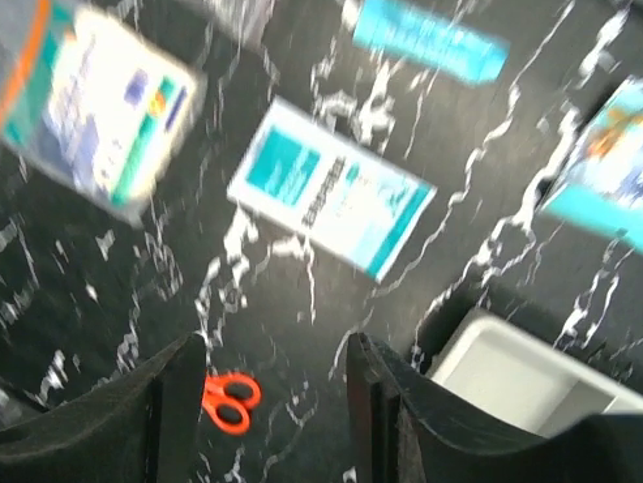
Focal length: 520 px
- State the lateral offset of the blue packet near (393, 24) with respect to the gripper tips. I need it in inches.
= right 2.2
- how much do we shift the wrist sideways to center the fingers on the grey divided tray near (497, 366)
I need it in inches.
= right 4.9
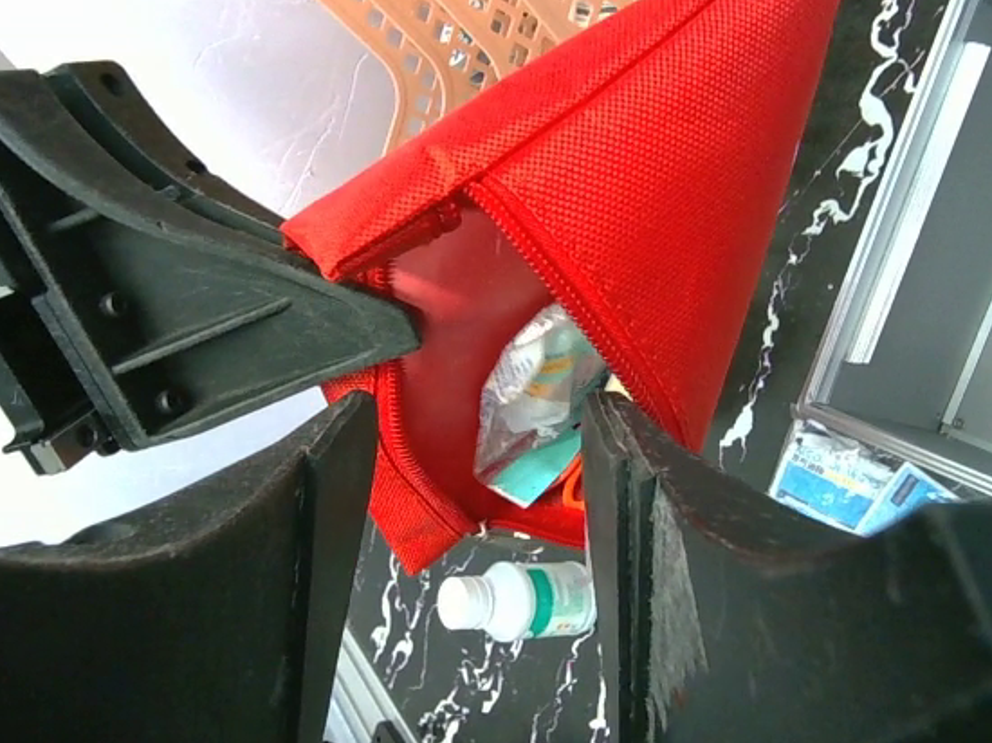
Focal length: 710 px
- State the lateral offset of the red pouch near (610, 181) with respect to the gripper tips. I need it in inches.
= right 1.1
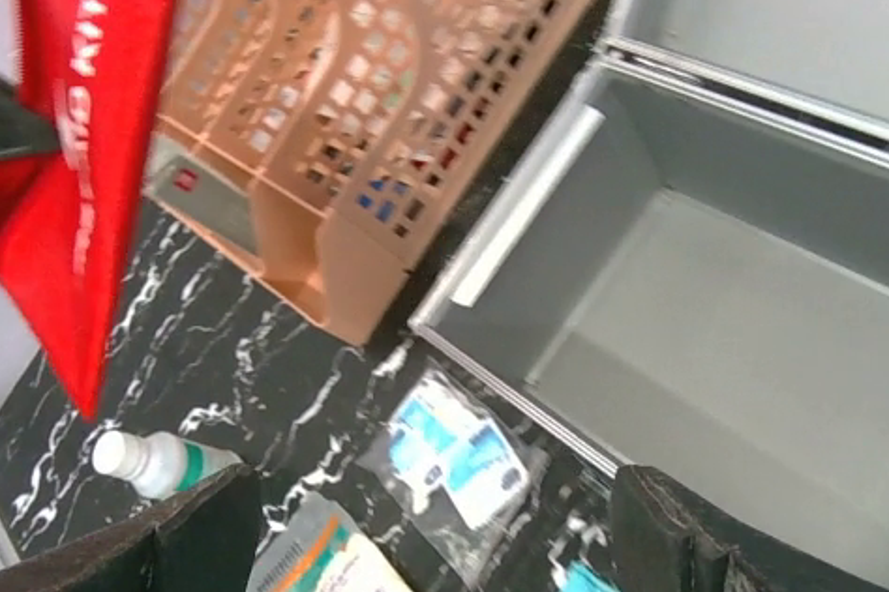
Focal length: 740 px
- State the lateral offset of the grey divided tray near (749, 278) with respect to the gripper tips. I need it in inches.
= right 6.4
